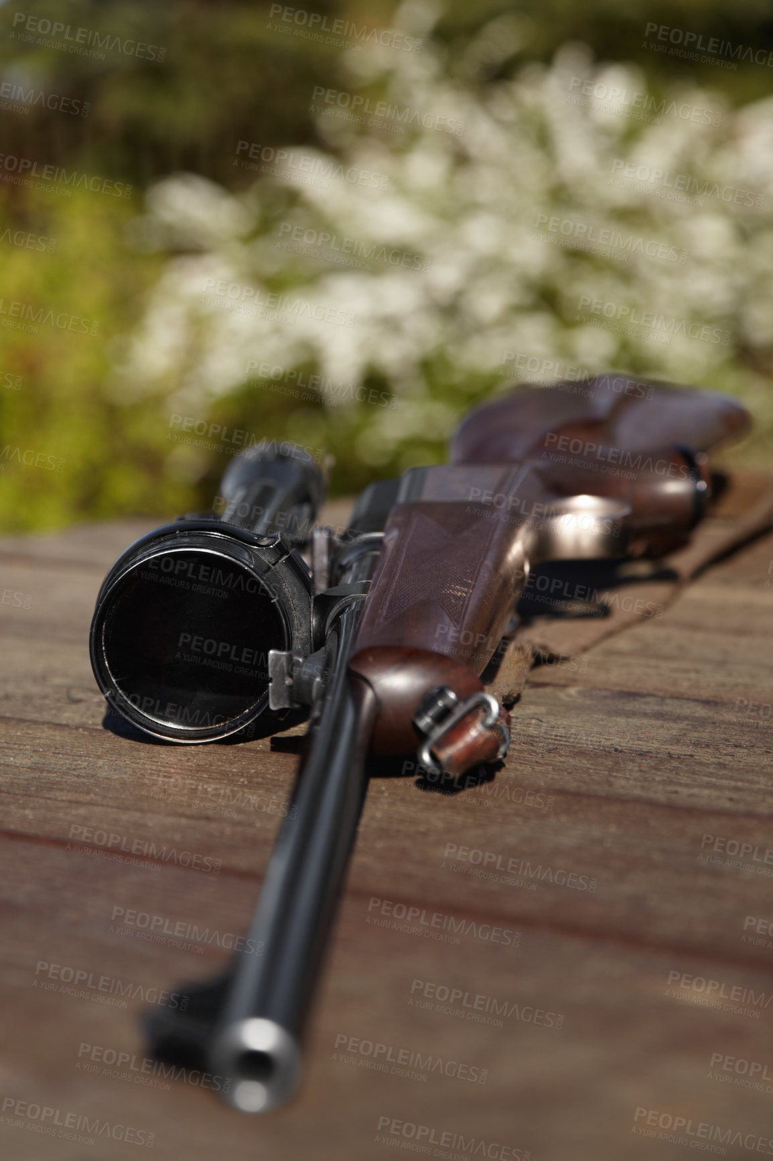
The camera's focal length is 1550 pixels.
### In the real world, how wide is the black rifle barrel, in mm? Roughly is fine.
15mm

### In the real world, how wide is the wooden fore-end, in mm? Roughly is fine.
41mm

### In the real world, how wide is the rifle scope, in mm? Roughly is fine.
60mm

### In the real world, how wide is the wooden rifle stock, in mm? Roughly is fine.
55mm

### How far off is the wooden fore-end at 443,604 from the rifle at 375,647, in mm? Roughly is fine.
34mm

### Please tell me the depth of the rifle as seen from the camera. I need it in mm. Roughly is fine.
417mm

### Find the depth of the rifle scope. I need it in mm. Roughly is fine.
445mm

